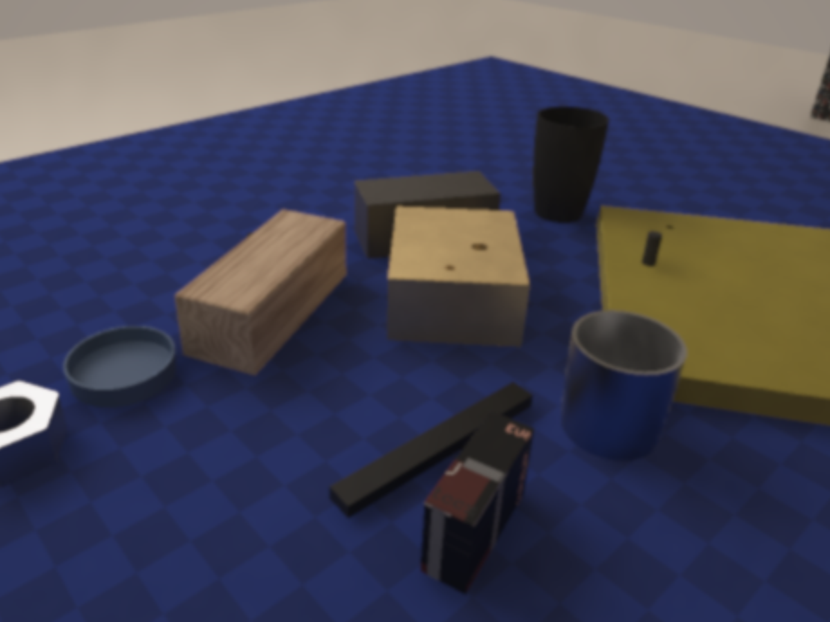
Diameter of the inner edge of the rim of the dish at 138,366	2.0 inches
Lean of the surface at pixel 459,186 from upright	90 degrees
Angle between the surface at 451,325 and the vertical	0 degrees
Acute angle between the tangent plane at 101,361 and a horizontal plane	0 degrees
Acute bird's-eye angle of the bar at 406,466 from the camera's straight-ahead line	47 degrees
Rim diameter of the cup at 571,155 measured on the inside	1.8 inches
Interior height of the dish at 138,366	0.3 inches
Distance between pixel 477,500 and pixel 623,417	3.5 inches
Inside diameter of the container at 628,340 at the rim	1.7 inches
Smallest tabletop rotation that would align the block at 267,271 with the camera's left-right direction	70 degrees
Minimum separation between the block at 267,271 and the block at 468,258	1.2 inches
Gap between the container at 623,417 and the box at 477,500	1.5 inches
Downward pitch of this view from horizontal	33 degrees
